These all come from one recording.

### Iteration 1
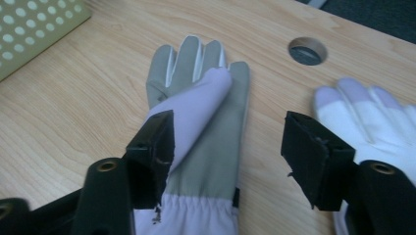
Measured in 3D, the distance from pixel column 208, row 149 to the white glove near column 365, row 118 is 14.3 cm.
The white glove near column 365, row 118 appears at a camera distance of 18.9 cm.
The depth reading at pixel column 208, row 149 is 19.7 cm.

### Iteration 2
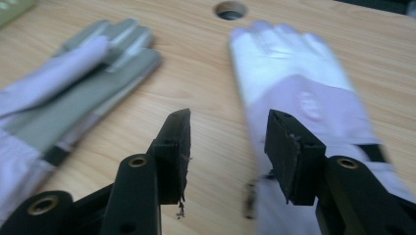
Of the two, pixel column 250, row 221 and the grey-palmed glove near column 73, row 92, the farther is the grey-palmed glove near column 73, row 92.
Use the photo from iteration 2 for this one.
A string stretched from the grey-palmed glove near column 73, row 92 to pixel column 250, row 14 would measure 25.1 cm.
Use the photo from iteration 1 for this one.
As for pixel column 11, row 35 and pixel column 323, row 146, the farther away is pixel column 11, row 35.

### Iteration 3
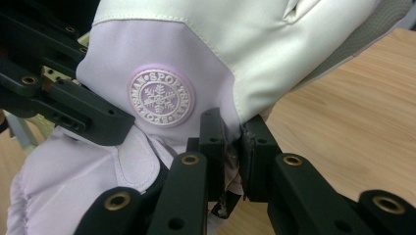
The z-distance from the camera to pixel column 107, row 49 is 8.8 cm.

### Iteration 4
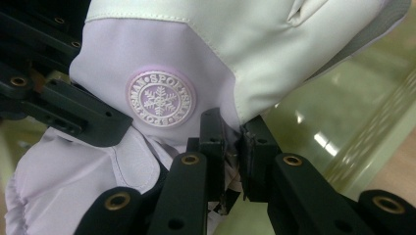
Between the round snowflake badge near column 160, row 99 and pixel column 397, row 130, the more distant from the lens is pixel column 397, row 130.
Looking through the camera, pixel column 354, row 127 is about 17.0 cm away.
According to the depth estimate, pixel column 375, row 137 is 16.3 cm from the camera.
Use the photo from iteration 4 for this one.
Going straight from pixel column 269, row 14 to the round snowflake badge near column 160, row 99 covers 5.4 cm.
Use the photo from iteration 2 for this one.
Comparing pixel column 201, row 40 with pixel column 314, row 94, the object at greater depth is pixel column 201, row 40.

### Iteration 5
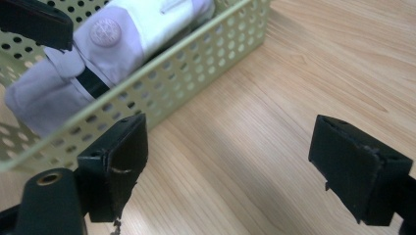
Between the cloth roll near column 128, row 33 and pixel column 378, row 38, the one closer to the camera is the cloth roll near column 128, row 33.
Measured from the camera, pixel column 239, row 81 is 24.9 cm away.
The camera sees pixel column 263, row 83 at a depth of 24.3 cm.
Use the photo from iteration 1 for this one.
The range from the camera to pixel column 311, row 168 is 7.7 cm.
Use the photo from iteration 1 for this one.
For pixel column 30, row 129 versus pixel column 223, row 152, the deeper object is pixel column 30, row 129.
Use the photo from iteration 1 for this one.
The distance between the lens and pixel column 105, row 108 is 24.4 cm.
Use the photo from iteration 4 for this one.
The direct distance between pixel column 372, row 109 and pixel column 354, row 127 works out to 2.2 cm.
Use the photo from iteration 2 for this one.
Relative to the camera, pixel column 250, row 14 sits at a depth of 30.8 cm.
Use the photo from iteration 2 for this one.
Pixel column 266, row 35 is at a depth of 23.1 cm.
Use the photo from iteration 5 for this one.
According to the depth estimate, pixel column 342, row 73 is 23.5 cm from the camera.
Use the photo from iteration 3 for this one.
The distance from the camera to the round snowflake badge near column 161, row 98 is 9.4 cm.
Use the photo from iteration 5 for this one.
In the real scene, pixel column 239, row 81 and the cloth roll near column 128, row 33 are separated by 12.9 cm, point to point.
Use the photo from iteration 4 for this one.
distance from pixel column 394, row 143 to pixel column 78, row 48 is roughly 22.9 cm
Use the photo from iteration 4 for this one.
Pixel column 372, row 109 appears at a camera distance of 17.1 cm.
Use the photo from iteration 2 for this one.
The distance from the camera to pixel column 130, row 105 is 23.3 cm.
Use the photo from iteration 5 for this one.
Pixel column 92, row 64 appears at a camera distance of 20.4 cm.
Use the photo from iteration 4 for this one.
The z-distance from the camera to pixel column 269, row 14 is 7.5 cm.
